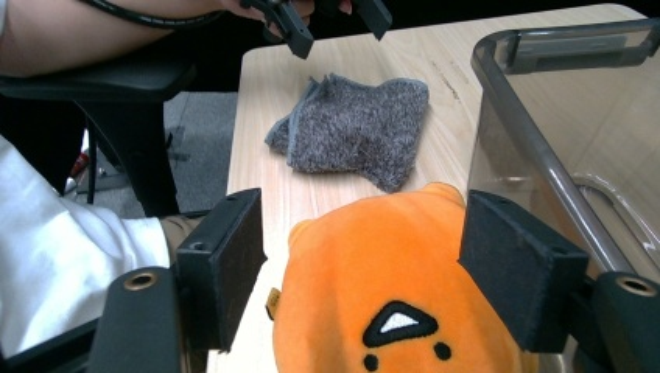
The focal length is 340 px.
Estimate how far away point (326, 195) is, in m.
0.312
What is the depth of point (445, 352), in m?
0.119
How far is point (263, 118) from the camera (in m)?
0.401
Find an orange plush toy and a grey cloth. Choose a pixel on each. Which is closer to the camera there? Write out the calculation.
Orange plush toy: at (386, 311), depth ~ 12.8 cm
Grey cloth: at (349, 129), depth ~ 30.4 cm
Compare the depths: 12.8 < 30.4
Closer: orange plush toy
